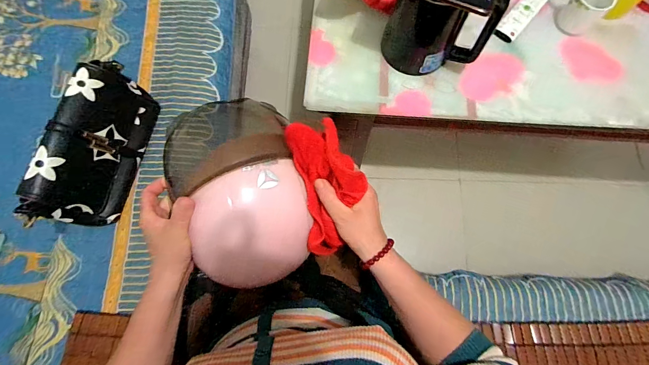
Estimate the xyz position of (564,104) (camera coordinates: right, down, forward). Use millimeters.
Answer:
(463, -150, 604)

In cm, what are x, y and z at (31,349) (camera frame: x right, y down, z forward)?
(-51.6, 29.5, 55.1)

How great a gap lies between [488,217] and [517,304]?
2.764 feet

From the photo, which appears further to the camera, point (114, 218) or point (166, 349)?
point (114, 218)

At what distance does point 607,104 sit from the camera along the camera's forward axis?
1.938ft

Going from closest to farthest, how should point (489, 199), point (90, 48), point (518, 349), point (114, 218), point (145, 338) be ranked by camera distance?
point (145, 338), point (518, 349), point (114, 218), point (90, 48), point (489, 199)

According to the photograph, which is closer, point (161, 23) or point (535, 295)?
point (535, 295)

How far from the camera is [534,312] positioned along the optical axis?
556 mm

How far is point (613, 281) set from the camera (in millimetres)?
590

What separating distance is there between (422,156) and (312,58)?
0.646 m

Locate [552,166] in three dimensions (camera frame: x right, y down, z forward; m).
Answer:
(0.857, -0.061, 1.178)

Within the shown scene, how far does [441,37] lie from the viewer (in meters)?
0.541

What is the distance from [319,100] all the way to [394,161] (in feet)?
2.072

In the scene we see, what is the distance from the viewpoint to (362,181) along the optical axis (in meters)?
0.386

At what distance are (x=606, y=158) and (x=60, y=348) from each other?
62.29 inches

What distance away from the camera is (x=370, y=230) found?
399 millimetres

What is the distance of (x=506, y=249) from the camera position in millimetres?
1298

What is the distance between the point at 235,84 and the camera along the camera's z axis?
2.576 feet

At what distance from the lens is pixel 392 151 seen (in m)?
1.155

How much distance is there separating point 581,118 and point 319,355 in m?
0.627

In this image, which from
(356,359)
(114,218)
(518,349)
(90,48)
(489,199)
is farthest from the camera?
(489,199)

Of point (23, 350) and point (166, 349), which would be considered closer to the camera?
point (166, 349)

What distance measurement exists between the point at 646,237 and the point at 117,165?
1.669 metres
